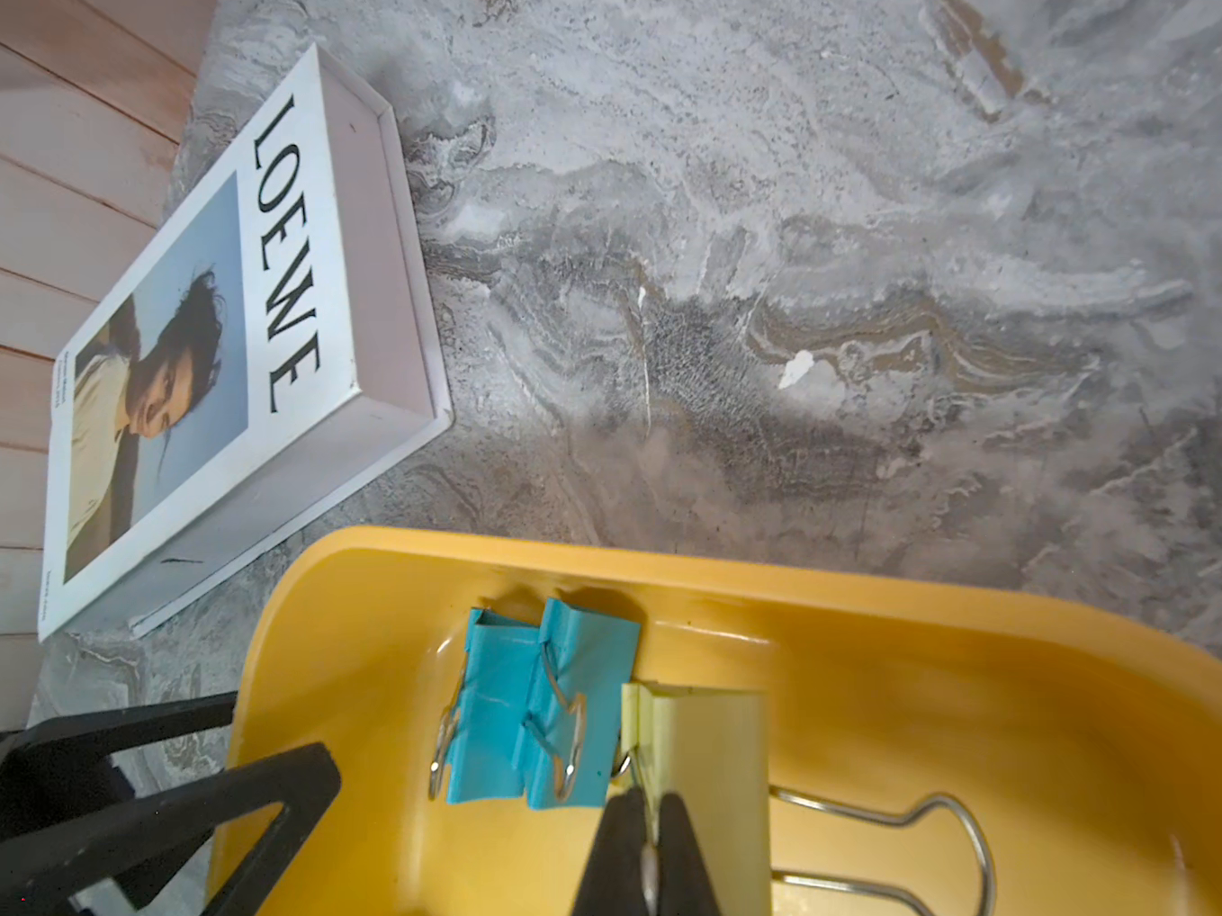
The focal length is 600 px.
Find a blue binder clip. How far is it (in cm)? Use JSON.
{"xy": [531, 715], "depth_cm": 17.9}
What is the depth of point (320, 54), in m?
0.269
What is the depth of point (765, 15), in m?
0.201
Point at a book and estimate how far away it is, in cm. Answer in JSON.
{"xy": [248, 378], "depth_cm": 25.2}
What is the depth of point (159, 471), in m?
0.282
